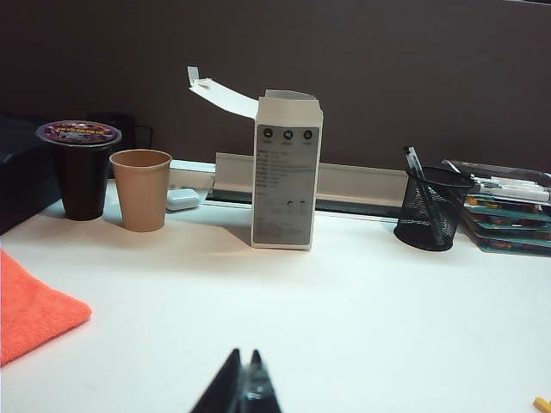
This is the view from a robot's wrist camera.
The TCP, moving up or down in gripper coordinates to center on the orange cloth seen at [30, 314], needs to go 168 millimeters down.
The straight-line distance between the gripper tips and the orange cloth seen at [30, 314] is 329 millimeters.
